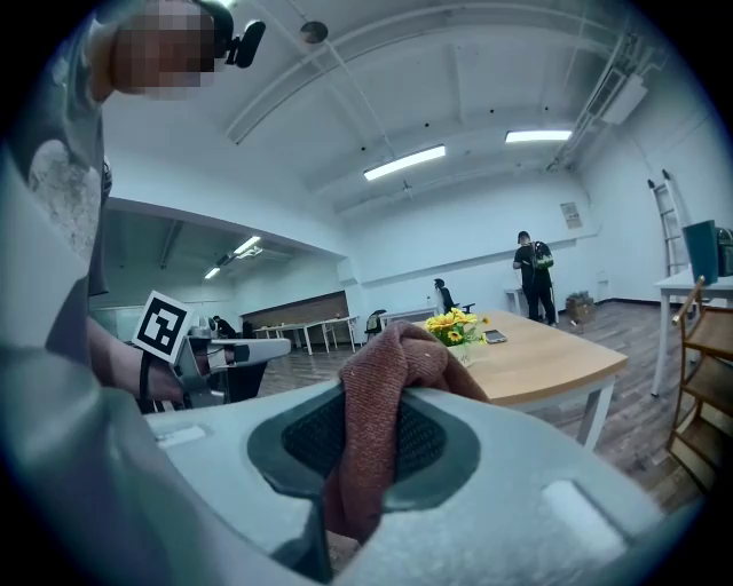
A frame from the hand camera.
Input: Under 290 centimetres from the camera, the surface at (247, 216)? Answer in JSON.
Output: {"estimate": true}
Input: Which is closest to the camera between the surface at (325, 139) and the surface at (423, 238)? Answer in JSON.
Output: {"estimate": "surface at (325, 139)"}
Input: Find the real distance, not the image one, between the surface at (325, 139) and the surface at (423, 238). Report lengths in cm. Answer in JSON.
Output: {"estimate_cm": 251}
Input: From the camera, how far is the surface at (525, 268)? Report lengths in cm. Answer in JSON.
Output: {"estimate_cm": 211}
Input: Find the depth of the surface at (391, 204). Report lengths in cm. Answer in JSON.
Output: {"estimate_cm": 357}
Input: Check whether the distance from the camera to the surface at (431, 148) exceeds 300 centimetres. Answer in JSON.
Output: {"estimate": false}
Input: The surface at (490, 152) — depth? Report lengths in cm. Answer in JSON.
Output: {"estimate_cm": 225}
